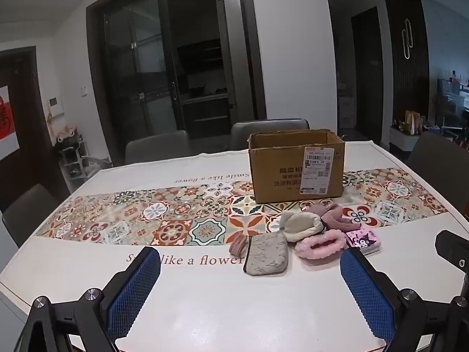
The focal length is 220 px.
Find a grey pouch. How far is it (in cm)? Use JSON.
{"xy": [266, 258], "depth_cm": 38.5}
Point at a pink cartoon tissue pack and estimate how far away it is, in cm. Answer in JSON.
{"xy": [363, 241], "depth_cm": 36.4}
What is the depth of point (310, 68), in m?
1.461
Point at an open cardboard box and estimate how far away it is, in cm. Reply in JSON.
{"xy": [296, 165], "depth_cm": 50.8}
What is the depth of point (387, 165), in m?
0.680
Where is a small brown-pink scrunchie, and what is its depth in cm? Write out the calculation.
Location: (237, 245)
Edge pixels: (235, 256), (243, 232)
Size in pixels = sqrt((243 - 235)**2 + (256 - 232)**2) = 25 px
Real size ~ 4.9 cm
Distance from the camera = focal length * real size / size in pixels = 220 * 4.9 / 25 = 43.1 cm
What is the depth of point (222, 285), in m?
0.357
